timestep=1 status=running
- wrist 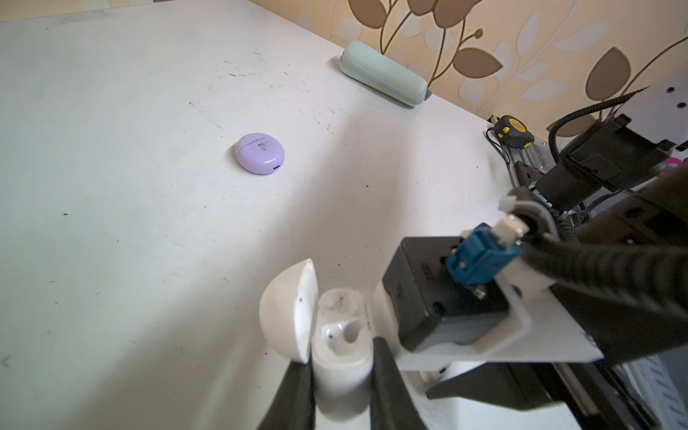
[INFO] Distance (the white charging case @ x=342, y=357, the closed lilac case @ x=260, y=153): 9 inches
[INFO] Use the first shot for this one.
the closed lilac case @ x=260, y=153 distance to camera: 10 inches
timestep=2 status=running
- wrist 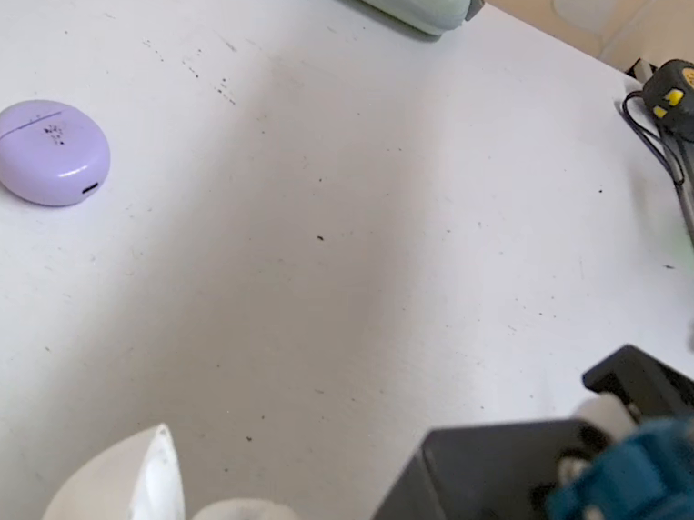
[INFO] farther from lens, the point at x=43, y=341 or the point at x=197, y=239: The point at x=197, y=239
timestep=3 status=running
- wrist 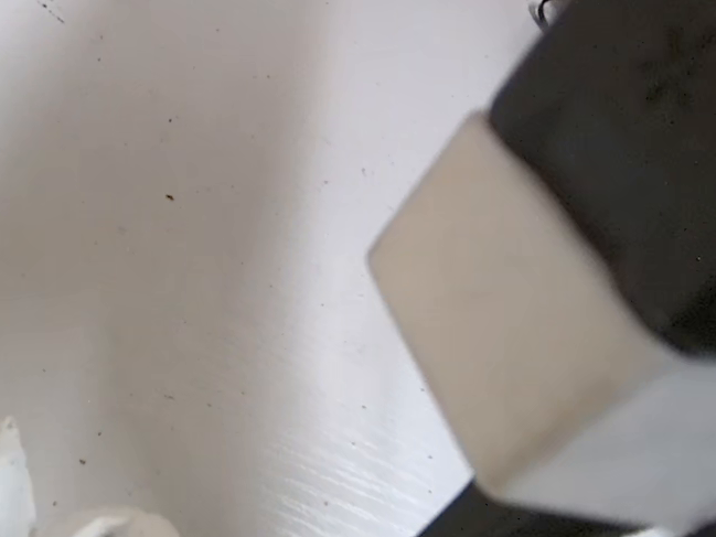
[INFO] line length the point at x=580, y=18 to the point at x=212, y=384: 8 inches
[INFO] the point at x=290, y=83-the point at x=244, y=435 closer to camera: The point at x=244, y=435
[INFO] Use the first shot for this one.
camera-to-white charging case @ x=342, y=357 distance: 3 inches
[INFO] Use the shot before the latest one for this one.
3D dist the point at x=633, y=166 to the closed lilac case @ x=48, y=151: 17 inches
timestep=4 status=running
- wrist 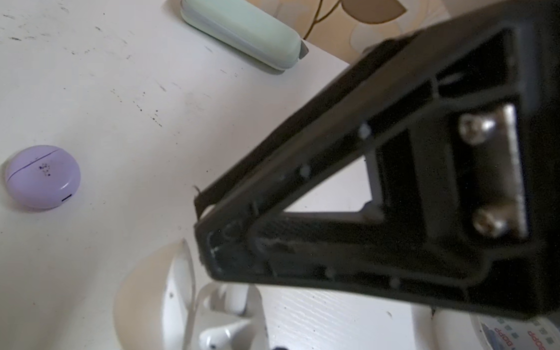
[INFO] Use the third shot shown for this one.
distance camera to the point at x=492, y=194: 3 inches
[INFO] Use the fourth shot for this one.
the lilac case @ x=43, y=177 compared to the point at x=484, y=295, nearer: The point at x=484, y=295
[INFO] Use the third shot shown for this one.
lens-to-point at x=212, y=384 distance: 10 inches
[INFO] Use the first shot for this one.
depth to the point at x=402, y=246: 4 inches
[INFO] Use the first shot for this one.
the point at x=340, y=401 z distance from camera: 3 inches
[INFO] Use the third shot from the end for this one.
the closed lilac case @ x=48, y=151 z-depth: 9 inches
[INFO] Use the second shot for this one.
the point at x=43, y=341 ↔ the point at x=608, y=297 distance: 12 inches
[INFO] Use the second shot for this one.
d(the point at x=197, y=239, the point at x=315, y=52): 8 inches
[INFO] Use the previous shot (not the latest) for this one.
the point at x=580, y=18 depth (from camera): 3 inches
